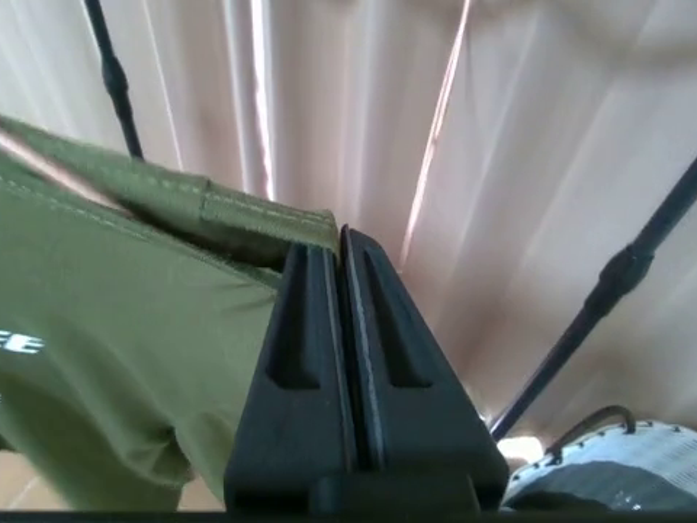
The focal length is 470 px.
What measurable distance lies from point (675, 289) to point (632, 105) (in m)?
0.317

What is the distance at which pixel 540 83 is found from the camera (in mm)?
595

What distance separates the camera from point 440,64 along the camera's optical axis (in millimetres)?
614

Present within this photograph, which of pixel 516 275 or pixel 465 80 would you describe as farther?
pixel 516 275

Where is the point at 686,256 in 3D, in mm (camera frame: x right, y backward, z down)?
(458, -688, -7)

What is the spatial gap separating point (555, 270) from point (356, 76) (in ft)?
1.430

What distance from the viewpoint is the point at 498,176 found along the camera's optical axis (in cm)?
70.8

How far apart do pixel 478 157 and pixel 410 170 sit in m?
0.106

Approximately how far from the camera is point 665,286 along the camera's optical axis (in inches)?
29.02

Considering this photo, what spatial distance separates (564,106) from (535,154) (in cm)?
7.6

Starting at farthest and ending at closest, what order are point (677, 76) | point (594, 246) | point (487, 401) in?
point (487, 401) → point (594, 246) → point (677, 76)

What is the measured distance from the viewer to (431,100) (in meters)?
0.656

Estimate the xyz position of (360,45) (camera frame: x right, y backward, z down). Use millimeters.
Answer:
(16, -635, -289)

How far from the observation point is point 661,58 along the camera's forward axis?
0.525 meters

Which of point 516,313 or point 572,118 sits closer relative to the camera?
point 572,118

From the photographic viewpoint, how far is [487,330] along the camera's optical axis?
95.5cm

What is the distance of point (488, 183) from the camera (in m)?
0.724

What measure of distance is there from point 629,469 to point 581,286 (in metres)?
0.371

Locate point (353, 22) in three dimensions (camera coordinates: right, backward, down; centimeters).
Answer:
(0.6, -61.3, -30.9)

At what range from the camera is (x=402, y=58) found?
2.050ft

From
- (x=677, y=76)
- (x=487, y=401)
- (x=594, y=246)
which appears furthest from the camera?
(x=487, y=401)

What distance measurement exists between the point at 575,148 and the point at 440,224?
243 millimetres

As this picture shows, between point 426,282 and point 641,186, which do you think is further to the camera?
point 426,282
